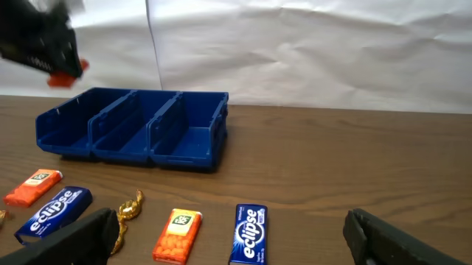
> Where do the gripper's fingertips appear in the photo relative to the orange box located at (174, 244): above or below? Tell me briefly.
In the photo, the gripper's fingertips are above the orange box located at (174, 244).
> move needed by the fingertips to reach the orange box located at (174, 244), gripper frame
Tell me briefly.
Travel 2.7 inches left, 6.1 inches down and 3.9 inches forward.
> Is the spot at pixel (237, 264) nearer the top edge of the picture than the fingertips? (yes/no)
No.
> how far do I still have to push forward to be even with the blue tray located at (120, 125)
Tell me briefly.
12.7 inches ahead.
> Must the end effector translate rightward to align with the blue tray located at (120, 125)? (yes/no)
no
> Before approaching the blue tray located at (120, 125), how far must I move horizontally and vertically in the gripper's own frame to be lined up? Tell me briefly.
Go 8.5 inches left and 4.8 inches down.
